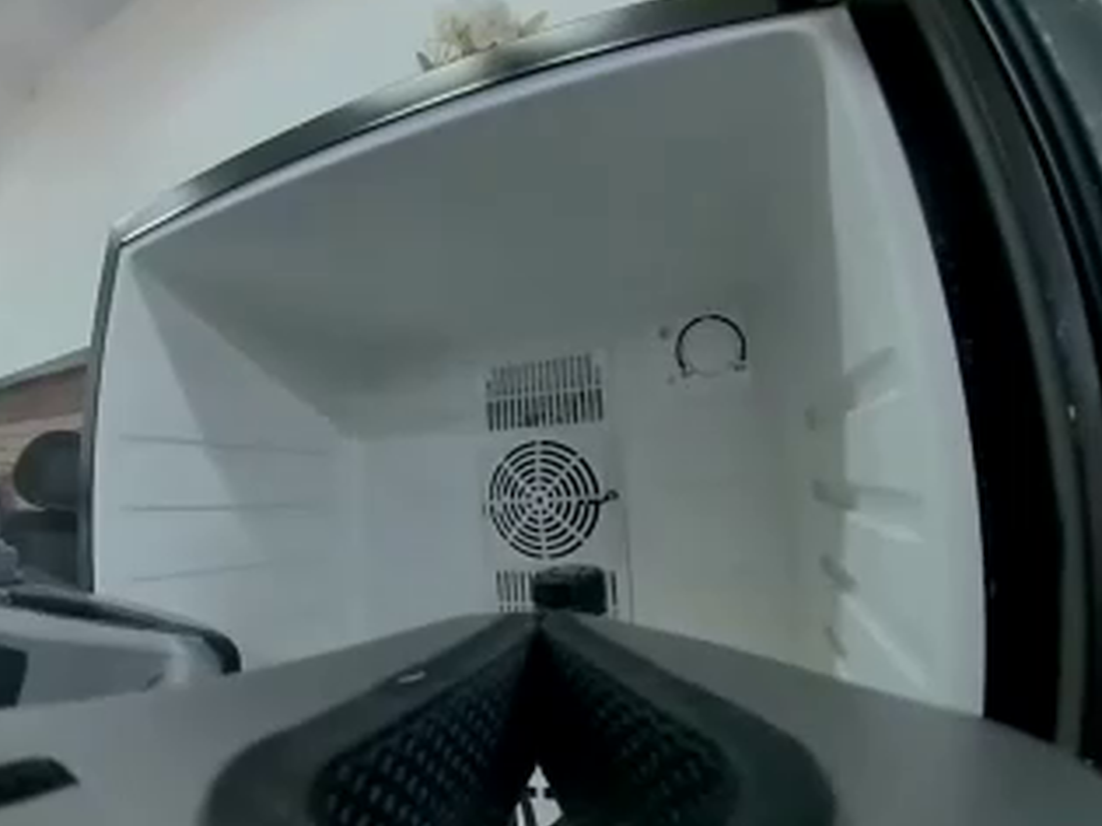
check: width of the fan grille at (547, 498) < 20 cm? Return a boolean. True
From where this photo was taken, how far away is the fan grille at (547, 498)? 36.2 cm from the camera.
